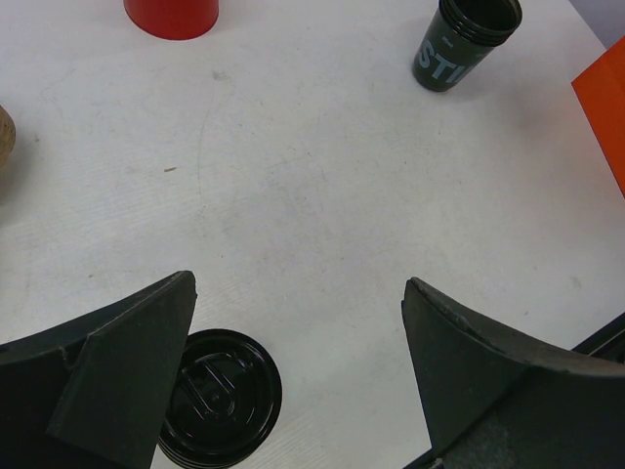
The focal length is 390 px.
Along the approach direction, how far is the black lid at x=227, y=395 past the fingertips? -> Measured along the approach axis, the fingertips are short of the black lid at x=227, y=395 by 0.007 metres.
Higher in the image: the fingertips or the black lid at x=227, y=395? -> In the image, the fingertips appear higher than the black lid at x=227, y=395.
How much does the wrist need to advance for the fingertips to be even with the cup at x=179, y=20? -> Along the gripper's pointing direction, the cup at x=179, y=20 lies ahead of the fingertips by 0.358 metres.
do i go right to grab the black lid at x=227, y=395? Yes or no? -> no
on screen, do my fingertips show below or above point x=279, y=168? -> The fingertips appear below point x=279, y=168 in the image.
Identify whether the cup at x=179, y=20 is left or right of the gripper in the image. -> The cup at x=179, y=20 lies to the gripper's left.
